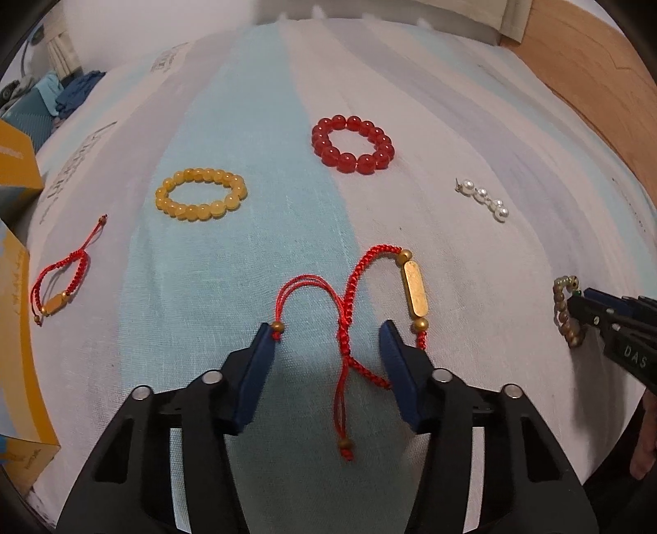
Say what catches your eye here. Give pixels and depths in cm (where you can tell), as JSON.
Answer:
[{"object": "yellow bead bracelet", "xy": [201, 200]}, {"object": "wooden floor", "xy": [595, 74]}, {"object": "red bead bracelet", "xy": [352, 143]}, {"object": "gold bar", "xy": [415, 287], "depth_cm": 12.0}, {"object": "small red cord bracelet", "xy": [61, 275]}]

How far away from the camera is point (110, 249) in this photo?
133mm

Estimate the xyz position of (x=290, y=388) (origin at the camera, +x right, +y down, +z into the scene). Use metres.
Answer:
(-0.016, 0.053, 0.103)

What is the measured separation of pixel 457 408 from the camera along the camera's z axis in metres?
0.060

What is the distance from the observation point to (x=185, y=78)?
0.351 m

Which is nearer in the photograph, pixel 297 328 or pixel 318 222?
pixel 297 328

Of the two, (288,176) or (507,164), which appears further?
(507,164)

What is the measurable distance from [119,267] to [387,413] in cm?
18.2

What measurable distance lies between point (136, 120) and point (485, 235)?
46.9 centimetres

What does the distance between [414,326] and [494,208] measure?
0.124 metres

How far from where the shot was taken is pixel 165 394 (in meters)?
0.068

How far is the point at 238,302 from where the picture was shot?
0.399ft

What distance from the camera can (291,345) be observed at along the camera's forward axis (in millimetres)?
113

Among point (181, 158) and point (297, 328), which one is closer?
point (297, 328)

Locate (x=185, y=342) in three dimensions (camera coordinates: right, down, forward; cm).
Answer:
(-7.2, 3.7, 11.0)

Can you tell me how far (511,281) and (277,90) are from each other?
33.1cm

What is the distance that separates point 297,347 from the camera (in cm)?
11.2

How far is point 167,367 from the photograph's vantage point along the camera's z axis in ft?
0.339
